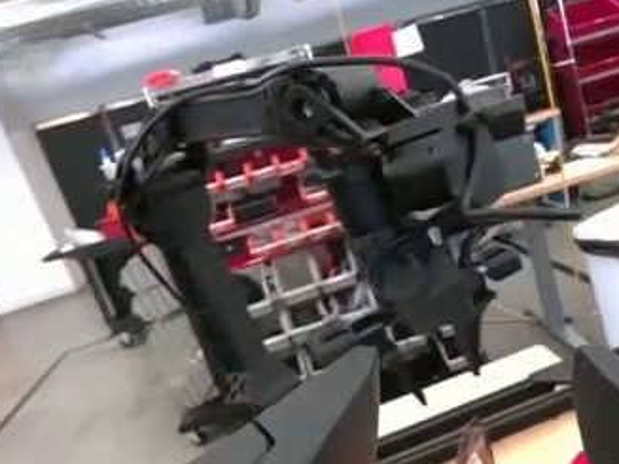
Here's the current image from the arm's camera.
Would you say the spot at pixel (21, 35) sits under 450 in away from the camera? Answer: Yes.
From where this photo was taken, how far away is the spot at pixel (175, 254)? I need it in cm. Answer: Close to 62.8 cm.
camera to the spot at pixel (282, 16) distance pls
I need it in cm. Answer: It's 511.3 cm away.
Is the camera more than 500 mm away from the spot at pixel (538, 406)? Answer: Yes.
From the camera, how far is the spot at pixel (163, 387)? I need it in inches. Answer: I'd say 135.9 in.
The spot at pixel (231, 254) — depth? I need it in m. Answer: 2.384 m, roughly.
